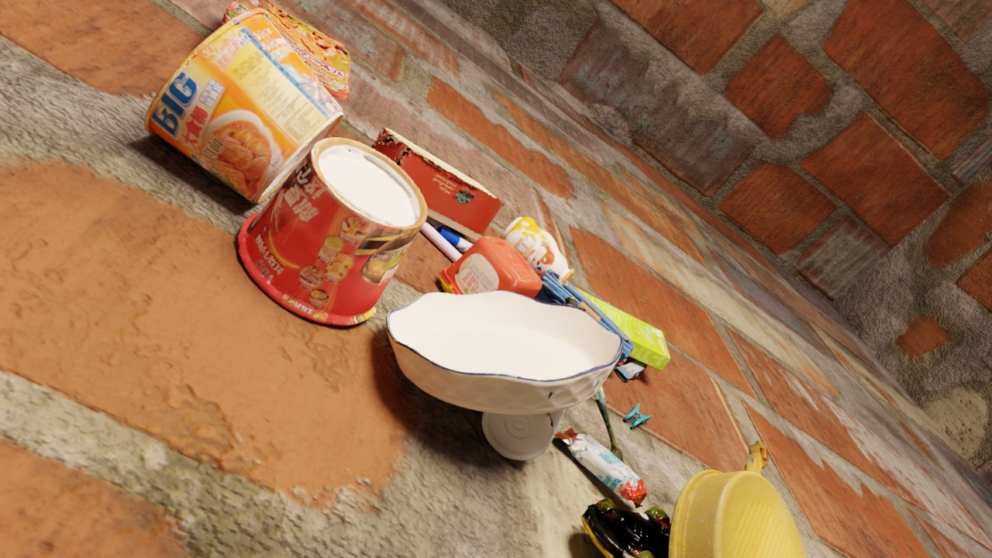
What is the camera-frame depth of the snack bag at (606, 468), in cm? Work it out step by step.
Edges: (558, 432), (641, 504)
Physical size across the view ≈ 10.6 cm
Size in pixels = sqrt((641 - 558)^2 + (504 - 432)^2) = 110 px
Focal length ≈ 710 px
Distance = focal length * physical size / size in pixels = 710 * 10.6 / 110 = 68.4 cm
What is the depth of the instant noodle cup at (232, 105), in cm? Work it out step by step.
Edges: (262, 10), (147, 132)
Physical size across the view ≈ 15.2 cm
Size in pixels = sqrt((262 - 147)^2 + (132 - 10)^2) = 168 px
Distance = focal length * physical size / size in pixels = 710 * 15.2 / 168 = 64.2 cm
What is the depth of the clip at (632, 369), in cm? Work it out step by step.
Edges: (616, 374), (646, 365)
Physical size across the view ≈ 4.1 cm
Size in pixels = sqrt((646 - 616)^2 + (374 - 365)^2) = 31 px
Distance = focal length * physical size / size in pixels = 710 * 4.1 / 31 = 93.9 cm
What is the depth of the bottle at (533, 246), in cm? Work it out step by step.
Edges: (511, 221), (569, 279)
Physical size across the view ≈ 11.2 cm
Size in pixels = sqrt((569 - 511)^2 + (279 - 221)^2) = 82 px
Distance = focal length * physical size / size in pixels = 710 * 11.2 / 82 = 97.0 cm
